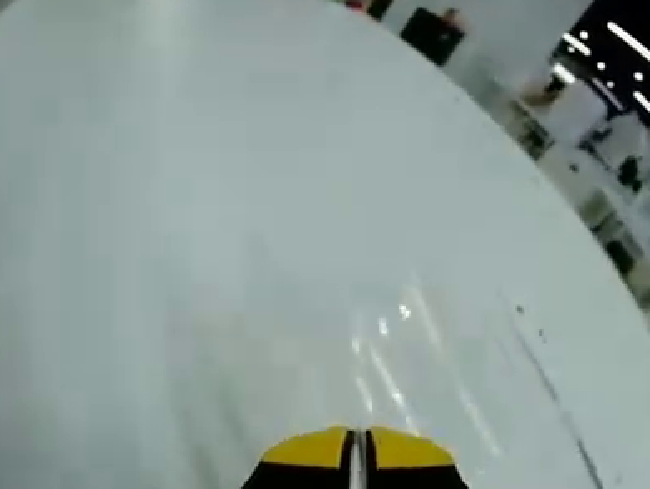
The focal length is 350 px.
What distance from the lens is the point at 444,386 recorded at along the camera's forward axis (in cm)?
22.5

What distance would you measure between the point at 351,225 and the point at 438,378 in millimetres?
142

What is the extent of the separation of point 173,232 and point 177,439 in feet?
0.418

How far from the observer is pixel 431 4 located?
2029 mm

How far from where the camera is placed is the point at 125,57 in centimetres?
31.8

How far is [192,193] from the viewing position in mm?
240

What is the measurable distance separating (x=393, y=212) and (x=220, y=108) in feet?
0.660

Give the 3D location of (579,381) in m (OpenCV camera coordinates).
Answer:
(0.287, 0.156, 0.301)

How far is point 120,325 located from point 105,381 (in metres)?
0.033

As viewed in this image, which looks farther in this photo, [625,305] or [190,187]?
[625,305]

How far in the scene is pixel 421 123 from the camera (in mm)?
554

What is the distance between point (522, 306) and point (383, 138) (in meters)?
0.269

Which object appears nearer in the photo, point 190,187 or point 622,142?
point 190,187

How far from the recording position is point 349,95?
0.490 meters

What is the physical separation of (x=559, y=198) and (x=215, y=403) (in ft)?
2.950

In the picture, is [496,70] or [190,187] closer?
[190,187]

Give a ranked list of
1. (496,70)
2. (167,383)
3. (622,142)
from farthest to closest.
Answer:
(622,142)
(496,70)
(167,383)

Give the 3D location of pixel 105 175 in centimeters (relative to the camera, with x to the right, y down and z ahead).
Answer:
(-15.8, -5.0, 21.4)

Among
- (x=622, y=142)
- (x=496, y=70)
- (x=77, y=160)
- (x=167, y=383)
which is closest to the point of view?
(x=167, y=383)

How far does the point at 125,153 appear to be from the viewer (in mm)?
234

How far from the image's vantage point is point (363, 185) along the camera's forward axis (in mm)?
342

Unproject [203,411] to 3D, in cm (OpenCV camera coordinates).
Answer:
(-6.2, 8.2, 15.3)

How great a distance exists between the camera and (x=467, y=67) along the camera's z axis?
6.824 feet
